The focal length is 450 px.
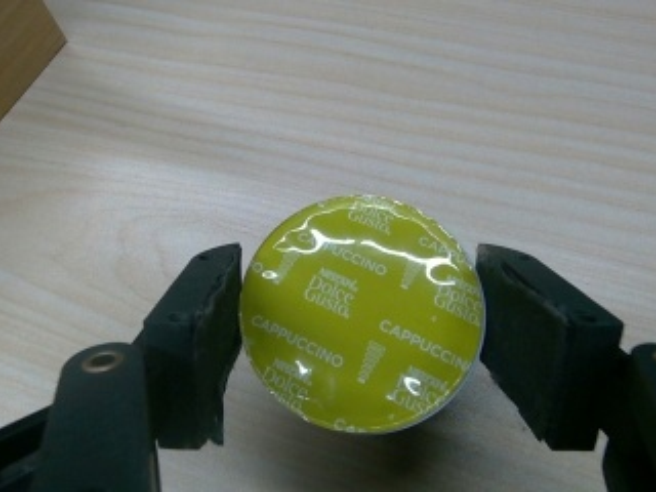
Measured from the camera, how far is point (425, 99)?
0.17 m

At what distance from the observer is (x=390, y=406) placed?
0.253ft

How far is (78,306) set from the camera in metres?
0.14

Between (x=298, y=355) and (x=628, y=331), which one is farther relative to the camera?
(x=628, y=331)

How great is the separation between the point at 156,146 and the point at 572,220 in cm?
14.9

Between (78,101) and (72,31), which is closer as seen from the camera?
(78,101)

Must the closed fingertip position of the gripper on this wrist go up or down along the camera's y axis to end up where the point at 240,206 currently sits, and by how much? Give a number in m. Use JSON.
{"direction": "up", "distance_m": 0.020}

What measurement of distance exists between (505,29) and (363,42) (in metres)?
0.06

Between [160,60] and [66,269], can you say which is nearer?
[66,269]

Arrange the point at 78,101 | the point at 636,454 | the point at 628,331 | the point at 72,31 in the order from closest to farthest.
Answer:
the point at 636,454 < the point at 628,331 < the point at 78,101 < the point at 72,31

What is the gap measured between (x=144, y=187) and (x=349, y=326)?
0.360ft

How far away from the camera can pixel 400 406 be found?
0.08 m

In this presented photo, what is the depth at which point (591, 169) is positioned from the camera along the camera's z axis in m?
0.16

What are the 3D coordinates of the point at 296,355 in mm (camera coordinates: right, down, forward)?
(-6, 20, 81)

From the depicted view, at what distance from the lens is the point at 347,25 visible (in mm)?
197

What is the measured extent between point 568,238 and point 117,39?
0.20m

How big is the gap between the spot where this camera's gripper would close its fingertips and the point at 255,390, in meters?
0.04

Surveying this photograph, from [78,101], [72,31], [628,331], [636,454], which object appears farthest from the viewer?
[72,31]

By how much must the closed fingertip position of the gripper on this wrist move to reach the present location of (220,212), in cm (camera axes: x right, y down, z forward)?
(-4.3, -1.8, 4.0)

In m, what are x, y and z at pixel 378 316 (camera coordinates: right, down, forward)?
(0.009, 0.013, 0.081)

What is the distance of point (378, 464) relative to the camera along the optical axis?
11.4 centimetres

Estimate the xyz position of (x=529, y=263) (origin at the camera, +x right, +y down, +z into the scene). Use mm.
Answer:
(38, 3, 85)

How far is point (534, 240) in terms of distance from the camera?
0.14 meters

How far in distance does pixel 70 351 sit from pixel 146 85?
0.365 feet

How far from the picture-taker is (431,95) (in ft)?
0.58

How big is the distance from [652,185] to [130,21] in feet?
0.73

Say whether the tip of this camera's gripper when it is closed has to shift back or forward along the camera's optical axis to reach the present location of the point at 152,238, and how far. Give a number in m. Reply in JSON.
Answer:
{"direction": "forward", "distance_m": 0.035}
